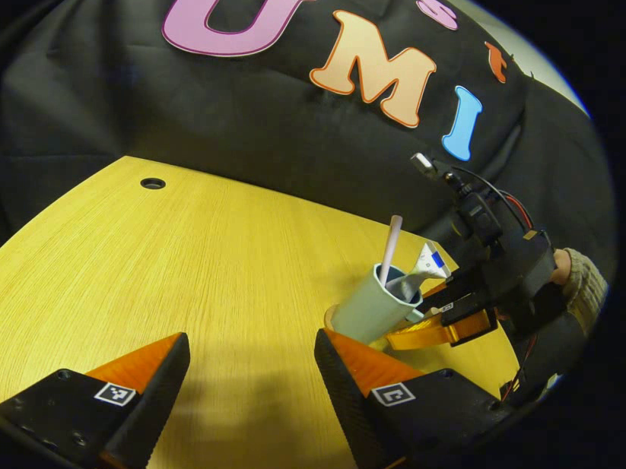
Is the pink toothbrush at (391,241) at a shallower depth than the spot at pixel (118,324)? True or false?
false
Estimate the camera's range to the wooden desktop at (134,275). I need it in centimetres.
23.3
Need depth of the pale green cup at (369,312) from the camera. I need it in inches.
10.7
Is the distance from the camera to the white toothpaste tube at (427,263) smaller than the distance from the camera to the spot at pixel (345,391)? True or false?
false
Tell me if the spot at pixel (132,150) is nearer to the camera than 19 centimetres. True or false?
false
